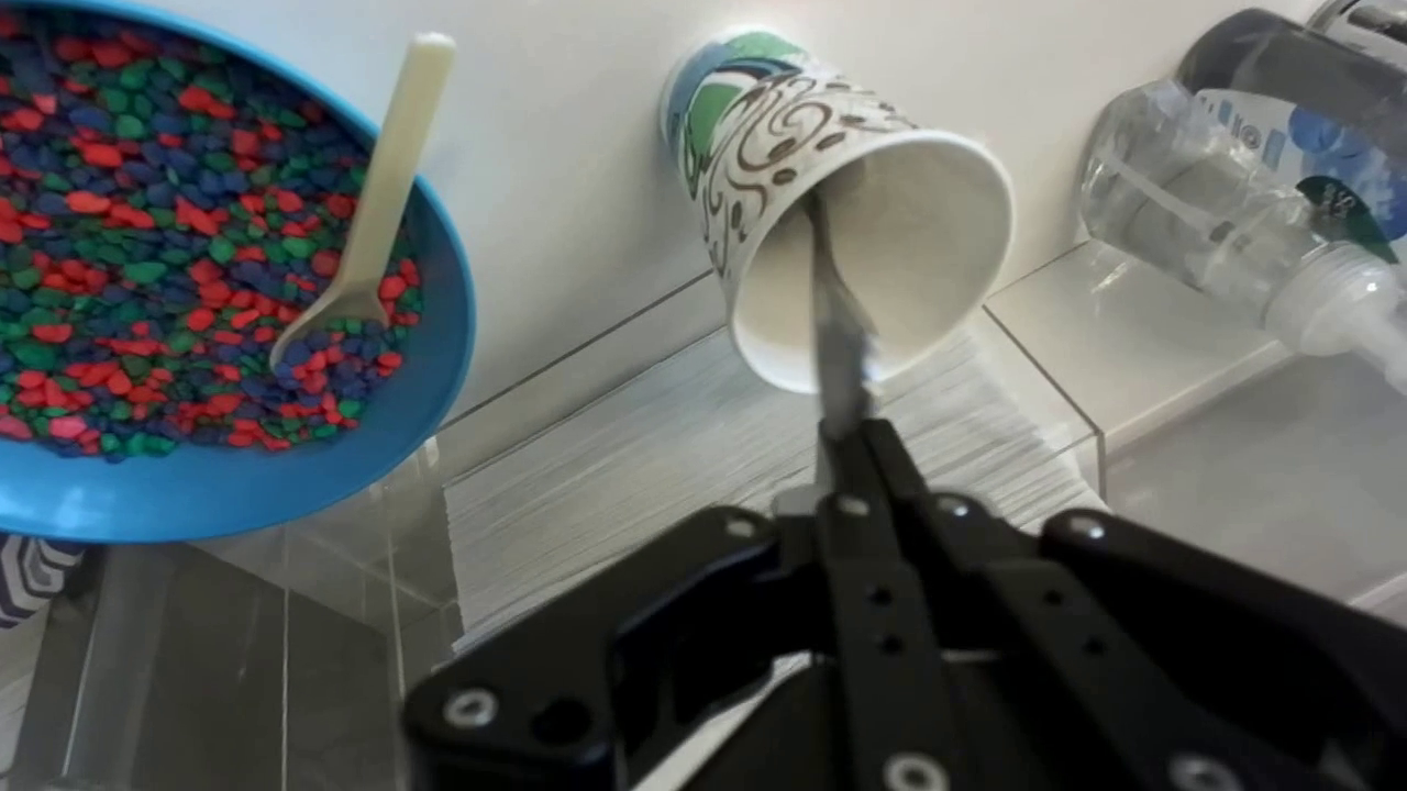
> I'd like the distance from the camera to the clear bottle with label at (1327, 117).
31.1 cm.
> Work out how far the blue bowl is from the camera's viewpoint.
27.3 cm.
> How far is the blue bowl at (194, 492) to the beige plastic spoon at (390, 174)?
14.9 cm.
